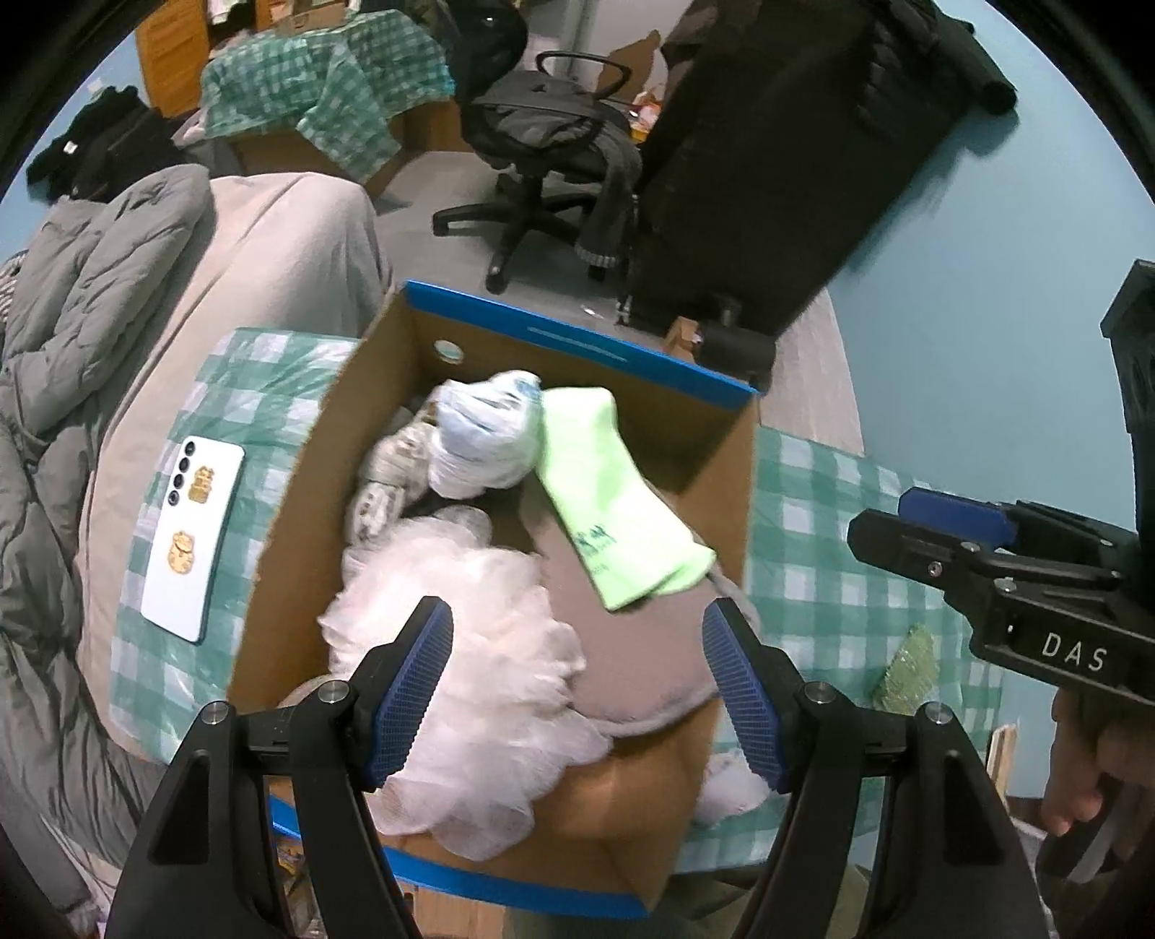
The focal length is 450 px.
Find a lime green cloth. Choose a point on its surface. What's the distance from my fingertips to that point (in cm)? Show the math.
Where the fingertips would meet: pixel (574, 602), depth ≈ 13.1 cm
Lime green cloth: pixel (635, 549), depth ≈ 21.4 cm
Forward = object depth − fingertip depth = 21.4 − 13.1 = 8.3 cm
Right of the fingertips ≈ 2.9 cm
Down from the fingertips ≈ -0.4 cm
Total distance = √(forward² + right² + down²) = √(8.3² + 2.9² + (-0.4)²) = 8.8 cm
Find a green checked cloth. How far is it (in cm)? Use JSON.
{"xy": [258, 392], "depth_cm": 29.7}
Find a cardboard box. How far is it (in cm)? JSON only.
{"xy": [599, 852], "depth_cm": 21.1}
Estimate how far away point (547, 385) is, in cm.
29.0
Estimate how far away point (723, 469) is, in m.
0.265
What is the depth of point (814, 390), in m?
0.961
